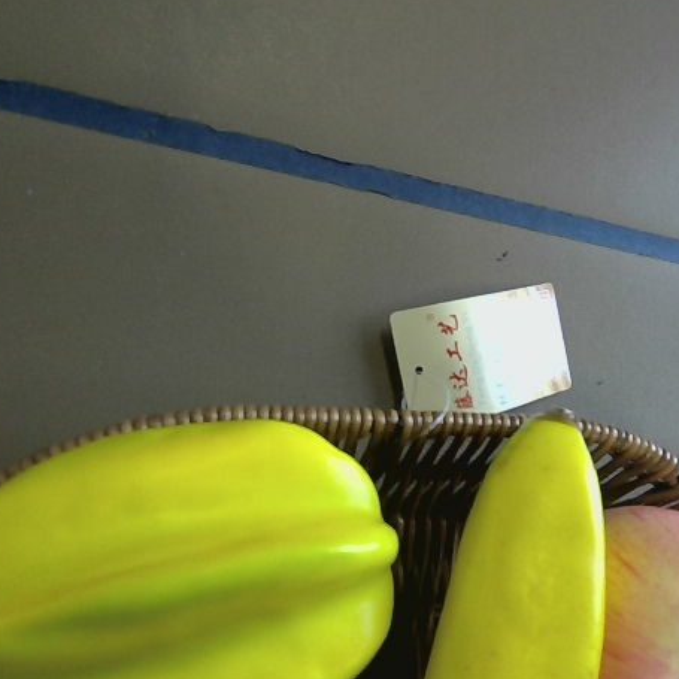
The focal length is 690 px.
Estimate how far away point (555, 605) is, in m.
0.15
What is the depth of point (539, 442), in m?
0.18
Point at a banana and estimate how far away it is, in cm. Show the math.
Location: (518, 640)
Edges: (457, 556), (604, 575)
Apparent size = sqrt((604 - 457)**2 + (575 - 556)**2) = 148 px
Physical size ~ 3.5 cm
Distance from the camera = focal length * physical size / apparent size = 690 * 3.5 / 148 = 16.3 cm
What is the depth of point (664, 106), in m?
0.29
